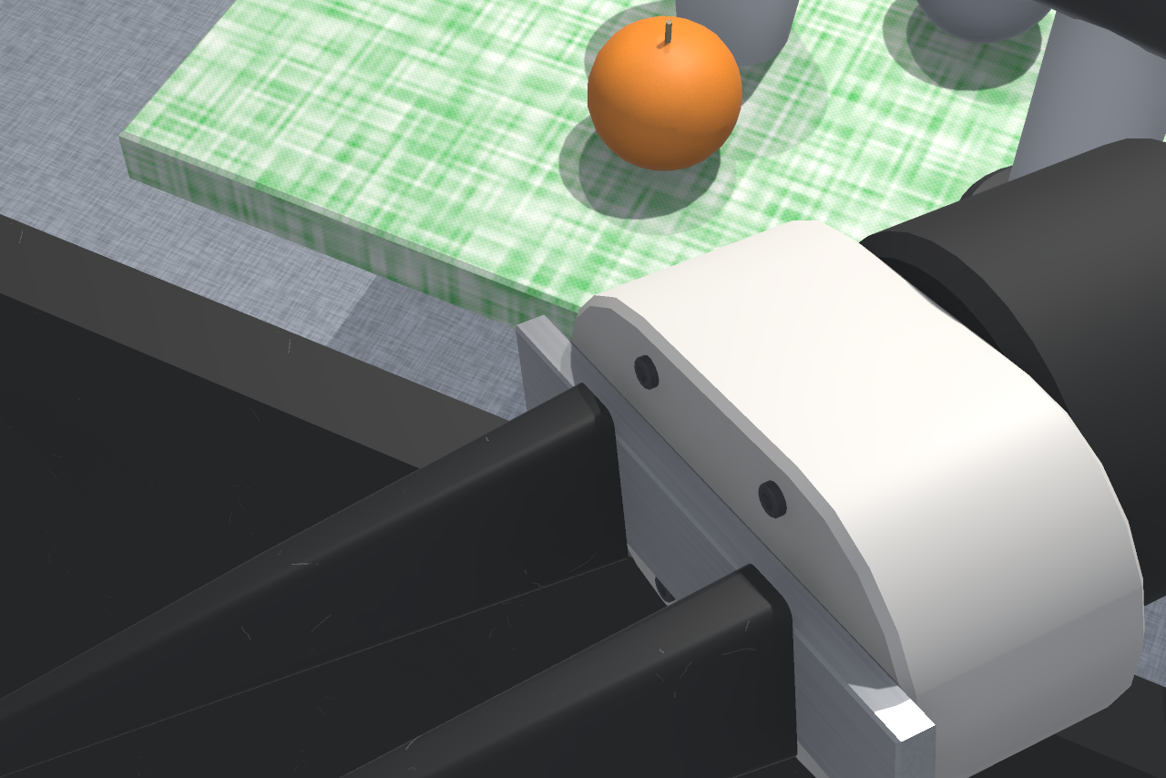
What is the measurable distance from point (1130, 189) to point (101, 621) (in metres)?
0.39

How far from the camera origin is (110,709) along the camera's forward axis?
0.861 ft

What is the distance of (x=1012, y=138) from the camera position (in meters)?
0.80

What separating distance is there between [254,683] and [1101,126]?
0.45 meters

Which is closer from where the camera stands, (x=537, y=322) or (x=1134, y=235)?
(x=1134, y=235)

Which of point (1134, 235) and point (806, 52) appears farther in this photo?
point (806, 52)

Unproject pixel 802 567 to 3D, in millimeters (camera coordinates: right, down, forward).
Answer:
(29, 23, 251)

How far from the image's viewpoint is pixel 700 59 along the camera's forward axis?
746 millimetres

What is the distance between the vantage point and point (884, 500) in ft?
0.79

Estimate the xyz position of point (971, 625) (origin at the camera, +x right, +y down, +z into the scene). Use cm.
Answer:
(4.9, 3.0, 23.9)

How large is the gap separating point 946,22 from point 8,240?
0.47m

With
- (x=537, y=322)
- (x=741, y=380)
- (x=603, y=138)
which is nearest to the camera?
(x=741, y=380)

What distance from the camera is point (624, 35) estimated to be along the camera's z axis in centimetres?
75.6

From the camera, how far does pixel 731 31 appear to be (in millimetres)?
802

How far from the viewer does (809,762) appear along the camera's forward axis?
274mm

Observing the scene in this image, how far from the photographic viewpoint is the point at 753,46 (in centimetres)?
81.1

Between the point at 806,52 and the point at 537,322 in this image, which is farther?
the point at 806,52

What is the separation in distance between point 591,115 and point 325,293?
1.17 metres

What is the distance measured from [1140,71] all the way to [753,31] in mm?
218

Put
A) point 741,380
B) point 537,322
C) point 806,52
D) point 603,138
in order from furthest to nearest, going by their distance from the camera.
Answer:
point 806,52
point 603,138
point 537,322
point 741,380

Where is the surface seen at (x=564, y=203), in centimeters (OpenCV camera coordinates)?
(-0.8, -7.5, 77.4)

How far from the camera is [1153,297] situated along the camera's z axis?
26.6 centimetres

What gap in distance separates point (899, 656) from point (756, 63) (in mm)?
612
